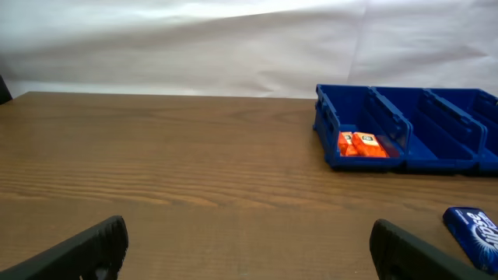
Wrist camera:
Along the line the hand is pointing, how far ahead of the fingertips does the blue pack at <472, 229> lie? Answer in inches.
5.5in
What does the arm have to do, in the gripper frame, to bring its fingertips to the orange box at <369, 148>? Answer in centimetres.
17.0cm right; 10.4cm down; 27.2cm forward
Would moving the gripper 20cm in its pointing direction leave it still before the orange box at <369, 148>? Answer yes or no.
yes
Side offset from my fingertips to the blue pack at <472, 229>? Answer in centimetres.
23.4cm right
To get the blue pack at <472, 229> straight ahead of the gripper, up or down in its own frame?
down
